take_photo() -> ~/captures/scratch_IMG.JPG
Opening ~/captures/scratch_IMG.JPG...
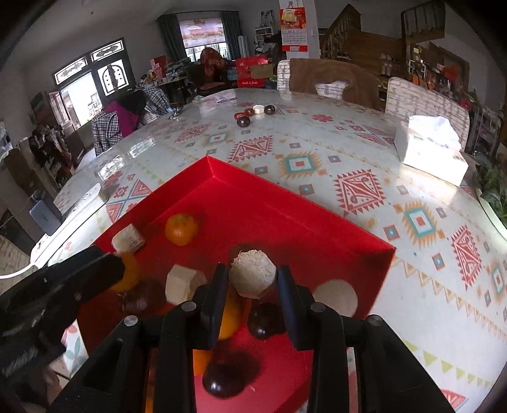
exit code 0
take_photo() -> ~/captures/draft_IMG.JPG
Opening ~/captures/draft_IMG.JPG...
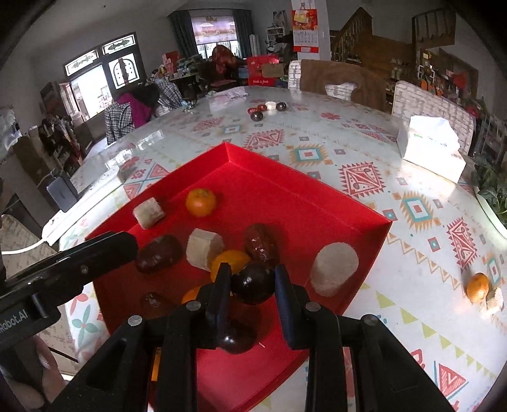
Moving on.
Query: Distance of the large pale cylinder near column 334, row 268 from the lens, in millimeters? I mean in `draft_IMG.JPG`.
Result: 124
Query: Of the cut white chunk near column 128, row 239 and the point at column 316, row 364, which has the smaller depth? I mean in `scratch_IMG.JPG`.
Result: point at column 316, row 364
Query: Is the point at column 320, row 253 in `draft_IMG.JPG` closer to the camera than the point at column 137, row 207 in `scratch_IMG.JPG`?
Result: yep
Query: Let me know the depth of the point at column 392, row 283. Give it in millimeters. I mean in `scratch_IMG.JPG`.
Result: 133
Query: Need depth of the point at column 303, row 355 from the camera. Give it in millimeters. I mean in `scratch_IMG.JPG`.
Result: 110
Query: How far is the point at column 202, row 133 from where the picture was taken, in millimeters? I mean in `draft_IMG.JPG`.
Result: 390
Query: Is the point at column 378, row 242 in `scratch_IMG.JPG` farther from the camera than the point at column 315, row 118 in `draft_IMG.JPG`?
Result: nope
